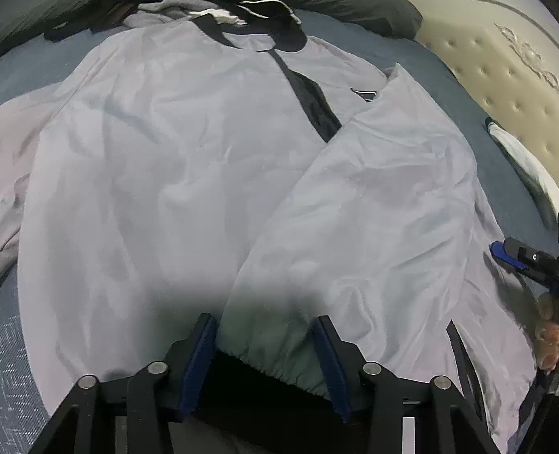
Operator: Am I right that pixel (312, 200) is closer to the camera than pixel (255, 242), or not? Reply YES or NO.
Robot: NO
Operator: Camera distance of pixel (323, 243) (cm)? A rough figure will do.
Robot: Approx. 14 cm
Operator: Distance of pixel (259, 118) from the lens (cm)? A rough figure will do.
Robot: Approx. 18 cm
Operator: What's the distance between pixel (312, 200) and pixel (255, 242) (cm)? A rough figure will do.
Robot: Approx. 5 cm
